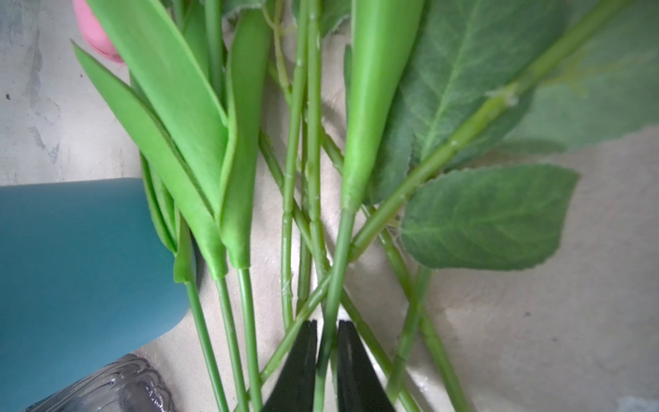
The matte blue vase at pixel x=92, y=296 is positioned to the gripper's left.
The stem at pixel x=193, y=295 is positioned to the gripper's left.
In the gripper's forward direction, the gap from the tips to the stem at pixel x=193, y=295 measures 3.3 cm.
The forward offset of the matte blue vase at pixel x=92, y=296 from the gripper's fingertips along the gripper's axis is 1.1 cm.
